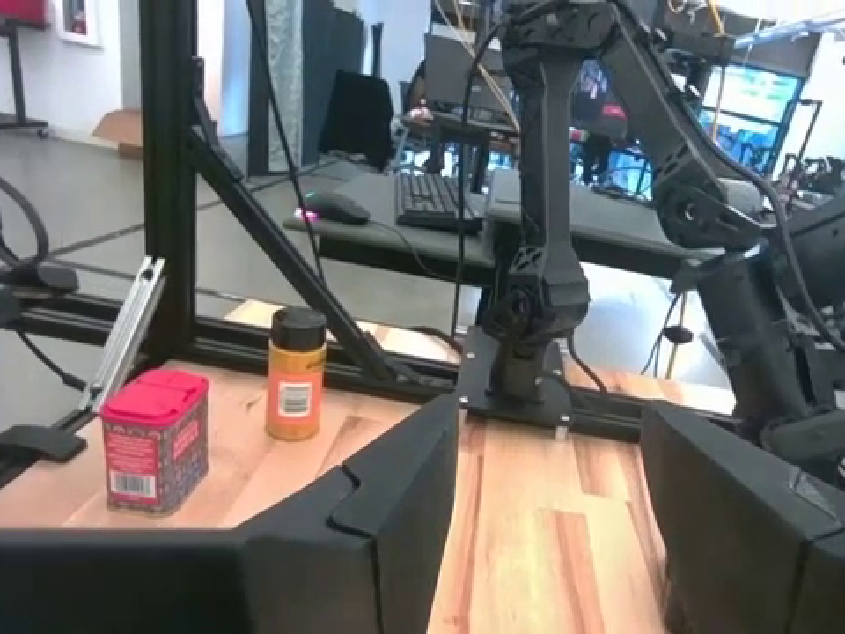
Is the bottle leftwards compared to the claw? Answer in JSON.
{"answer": true}
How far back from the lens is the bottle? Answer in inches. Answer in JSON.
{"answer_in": 19.1}
